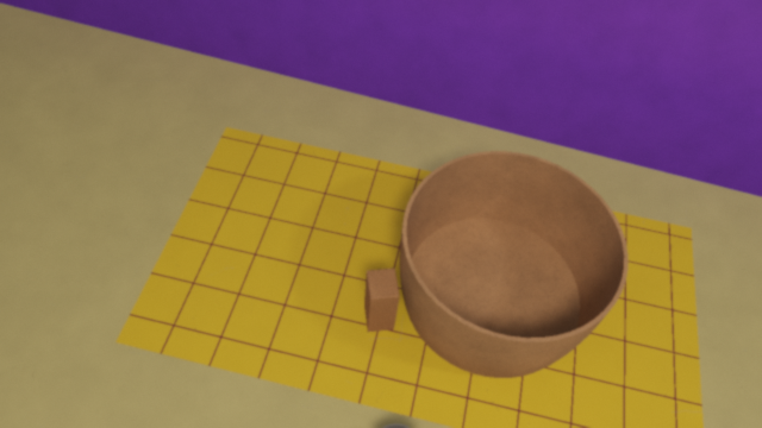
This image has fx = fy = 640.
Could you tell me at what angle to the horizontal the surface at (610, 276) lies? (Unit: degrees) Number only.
88
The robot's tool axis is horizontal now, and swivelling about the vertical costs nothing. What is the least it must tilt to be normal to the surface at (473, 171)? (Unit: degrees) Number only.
1
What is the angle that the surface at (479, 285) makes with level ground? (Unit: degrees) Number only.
0
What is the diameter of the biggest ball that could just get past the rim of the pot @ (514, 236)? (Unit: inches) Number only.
9
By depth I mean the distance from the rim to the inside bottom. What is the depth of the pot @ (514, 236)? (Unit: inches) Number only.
5
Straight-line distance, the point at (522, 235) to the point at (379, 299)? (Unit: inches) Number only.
9
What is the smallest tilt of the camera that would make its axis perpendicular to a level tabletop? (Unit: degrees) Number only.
35
